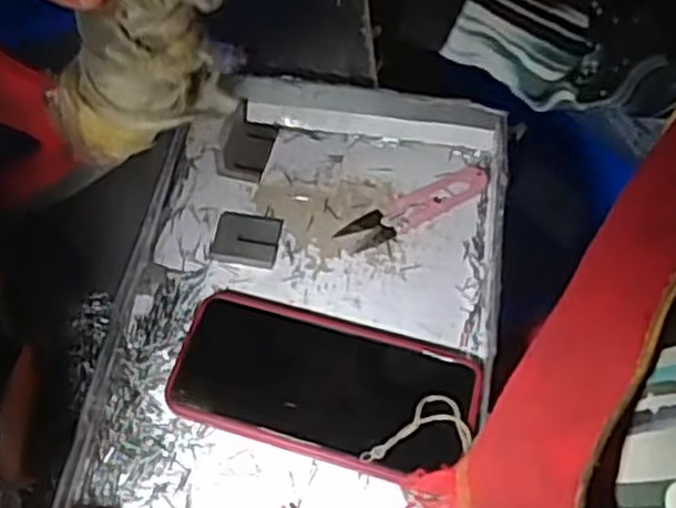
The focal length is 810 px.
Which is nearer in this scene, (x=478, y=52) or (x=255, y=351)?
(x=478, y=52)

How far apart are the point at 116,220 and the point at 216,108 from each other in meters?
0.173

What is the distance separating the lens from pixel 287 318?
460mm

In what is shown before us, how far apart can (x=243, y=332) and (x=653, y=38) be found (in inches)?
9.53

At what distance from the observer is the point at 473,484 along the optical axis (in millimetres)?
313

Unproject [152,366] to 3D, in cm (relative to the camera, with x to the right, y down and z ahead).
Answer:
(-10.5, 6.4, 44.8)

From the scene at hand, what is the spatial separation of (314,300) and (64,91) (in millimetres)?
208

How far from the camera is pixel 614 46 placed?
35.3cm

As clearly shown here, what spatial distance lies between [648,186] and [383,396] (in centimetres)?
20.0

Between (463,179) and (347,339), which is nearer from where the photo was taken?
(347,339)

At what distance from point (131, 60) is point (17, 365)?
19.8cm

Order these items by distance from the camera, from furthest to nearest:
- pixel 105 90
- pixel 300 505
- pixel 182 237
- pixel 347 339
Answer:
1. pixel 182 237
2. pixel 347 339
3. pixel 300 505
4. pixel 105 90

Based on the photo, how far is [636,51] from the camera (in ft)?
1.164

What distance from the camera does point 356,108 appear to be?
1.773ft

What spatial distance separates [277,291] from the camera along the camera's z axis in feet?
1.580

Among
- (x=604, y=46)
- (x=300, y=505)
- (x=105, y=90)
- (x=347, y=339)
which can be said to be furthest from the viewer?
(x=347, y=339)

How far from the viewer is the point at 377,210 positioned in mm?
513

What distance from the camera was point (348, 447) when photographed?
41.5cm

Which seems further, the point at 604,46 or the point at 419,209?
the point at 419,209

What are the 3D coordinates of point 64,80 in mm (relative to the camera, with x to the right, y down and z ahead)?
(-108, -69, 316)

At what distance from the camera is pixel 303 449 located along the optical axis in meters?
0.418

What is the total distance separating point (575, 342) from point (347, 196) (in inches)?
10.49

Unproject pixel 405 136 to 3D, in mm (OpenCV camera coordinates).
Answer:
(42, -76, 545)
